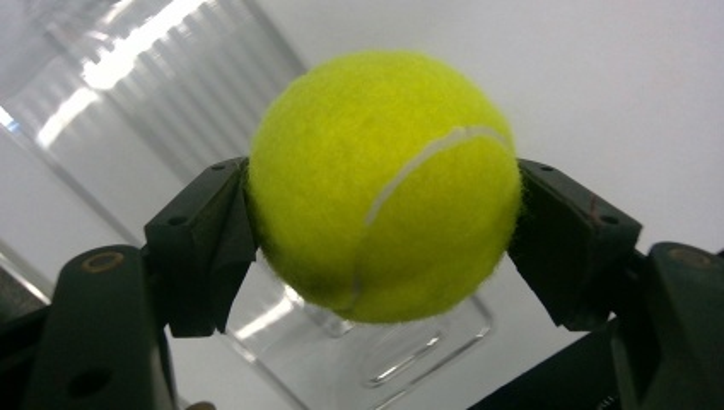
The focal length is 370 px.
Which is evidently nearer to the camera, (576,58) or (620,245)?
(620,245)

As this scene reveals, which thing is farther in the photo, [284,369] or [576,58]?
[284,369]

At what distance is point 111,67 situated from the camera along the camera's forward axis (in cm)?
19.4

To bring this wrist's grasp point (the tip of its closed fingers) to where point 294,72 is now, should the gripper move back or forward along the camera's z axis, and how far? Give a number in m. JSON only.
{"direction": "forward", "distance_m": 0.094}

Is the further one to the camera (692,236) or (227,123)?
(692,236)

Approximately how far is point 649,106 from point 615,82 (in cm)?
2.8

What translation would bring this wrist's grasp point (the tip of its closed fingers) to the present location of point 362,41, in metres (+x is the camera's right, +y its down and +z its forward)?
(-0.004, -0.084, 0.092)

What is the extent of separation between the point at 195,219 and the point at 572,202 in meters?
0.078

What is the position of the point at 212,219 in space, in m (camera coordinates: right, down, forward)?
(-0.031, 0.003, 0.077)

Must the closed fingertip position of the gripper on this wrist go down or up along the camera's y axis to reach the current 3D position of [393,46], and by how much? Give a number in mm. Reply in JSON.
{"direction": "up", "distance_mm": 82}

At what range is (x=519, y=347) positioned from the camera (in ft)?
0.857

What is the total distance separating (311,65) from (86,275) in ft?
0.537

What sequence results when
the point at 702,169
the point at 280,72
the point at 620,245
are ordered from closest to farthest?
1. the point at 620,245
2. the point at 280,72
3. the point at 702,169

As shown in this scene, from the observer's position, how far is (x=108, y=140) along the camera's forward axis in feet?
0.668

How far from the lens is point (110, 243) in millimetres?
219

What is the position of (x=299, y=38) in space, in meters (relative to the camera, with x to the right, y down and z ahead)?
(-0.033, -0.089, 0.197)

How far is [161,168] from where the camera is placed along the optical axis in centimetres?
21.0

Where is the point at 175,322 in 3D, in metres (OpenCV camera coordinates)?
(-0.038, 0.024, 0.075)

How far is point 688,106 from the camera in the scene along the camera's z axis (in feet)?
0.729

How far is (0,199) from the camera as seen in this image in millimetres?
208

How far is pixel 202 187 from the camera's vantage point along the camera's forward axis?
8.5 centimetres

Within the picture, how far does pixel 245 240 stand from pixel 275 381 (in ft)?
0.680

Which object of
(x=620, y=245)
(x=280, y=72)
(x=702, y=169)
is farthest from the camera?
(x=702, y=169)

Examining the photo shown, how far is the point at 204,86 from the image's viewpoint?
20.0 cm

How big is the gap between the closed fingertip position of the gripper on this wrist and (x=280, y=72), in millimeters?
125

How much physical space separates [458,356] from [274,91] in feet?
0.695

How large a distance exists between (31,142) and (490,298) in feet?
0.945
